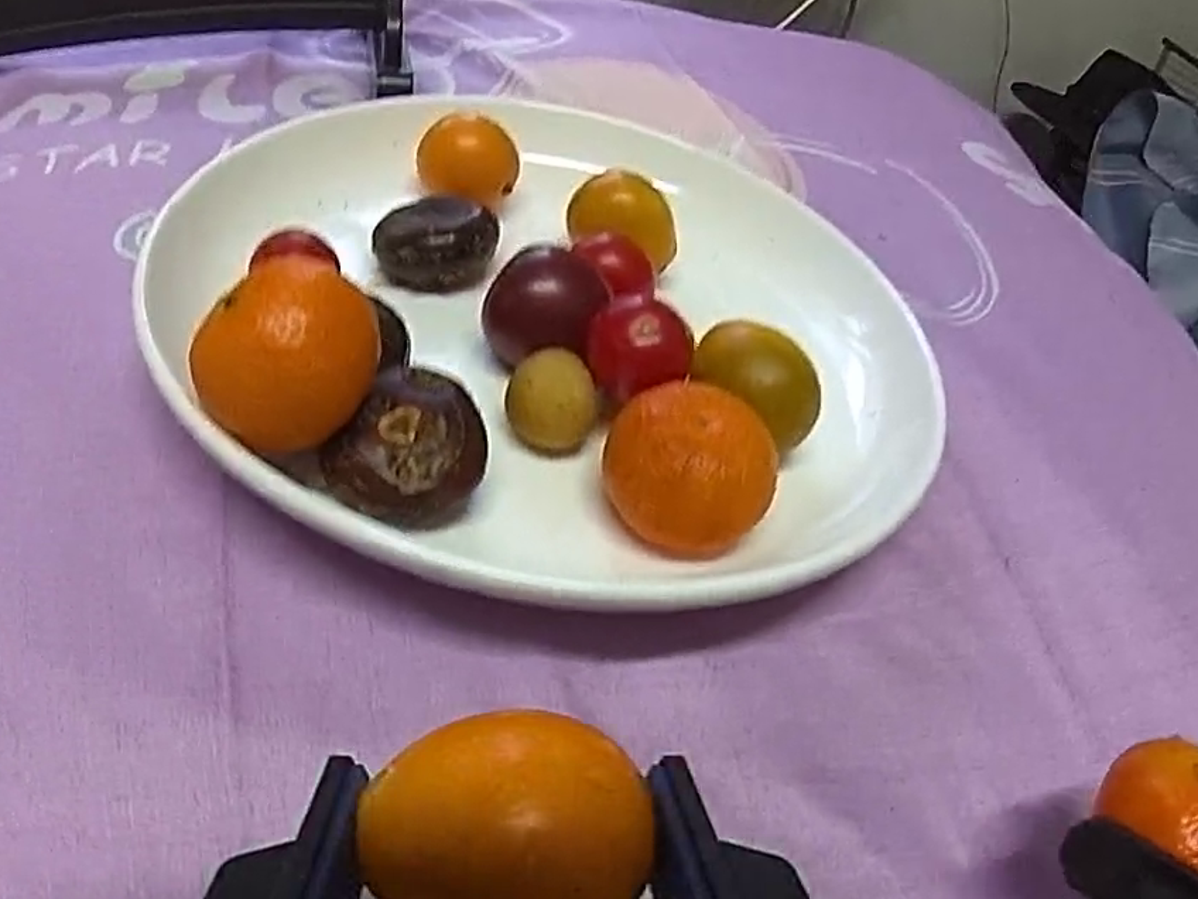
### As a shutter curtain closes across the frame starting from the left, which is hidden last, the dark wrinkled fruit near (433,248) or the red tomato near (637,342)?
The red tomato.

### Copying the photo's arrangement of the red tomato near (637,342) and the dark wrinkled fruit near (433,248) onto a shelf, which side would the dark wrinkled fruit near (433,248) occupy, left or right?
Left.

